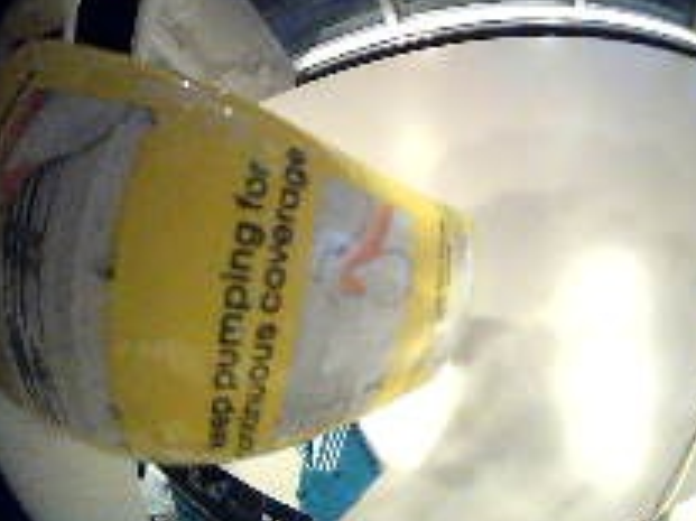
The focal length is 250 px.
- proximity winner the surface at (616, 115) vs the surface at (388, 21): surface at (616, 115)
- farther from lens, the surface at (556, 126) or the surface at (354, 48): surface at (354, 48)
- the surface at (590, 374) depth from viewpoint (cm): 19.3
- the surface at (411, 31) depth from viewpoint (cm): 113.7
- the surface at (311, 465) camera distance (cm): 29.2
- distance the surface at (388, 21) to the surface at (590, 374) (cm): 207.3
